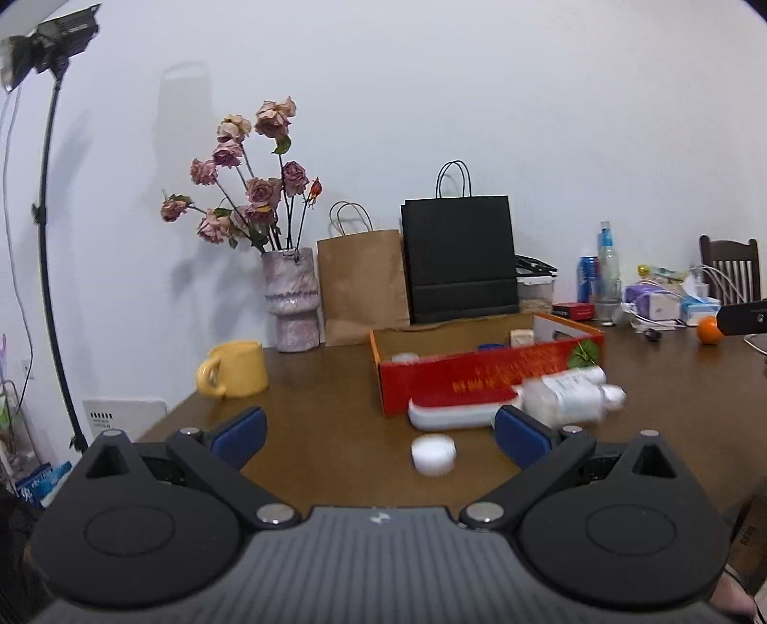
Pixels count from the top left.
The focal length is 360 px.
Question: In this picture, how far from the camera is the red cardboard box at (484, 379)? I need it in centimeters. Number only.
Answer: 43.4

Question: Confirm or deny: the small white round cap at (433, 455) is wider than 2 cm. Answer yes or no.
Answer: Yes.

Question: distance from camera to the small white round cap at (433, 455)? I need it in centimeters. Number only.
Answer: 30.7

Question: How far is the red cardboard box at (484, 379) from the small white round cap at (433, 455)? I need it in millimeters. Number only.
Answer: 159

